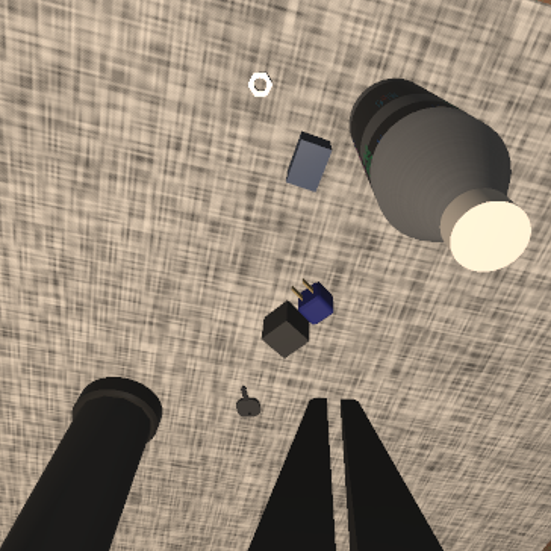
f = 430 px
the charger at column 314, row 301 depth from viewpoint = 383 millimetres.
the surface at column 270, row 87 depth from viewpoint = 304 millimetres.
the surface at column 380, row 152 depth from viewpoint = 206 millimetres.
the bottle at column 439, row 173 depth from viewpoint = 174 millimetres.
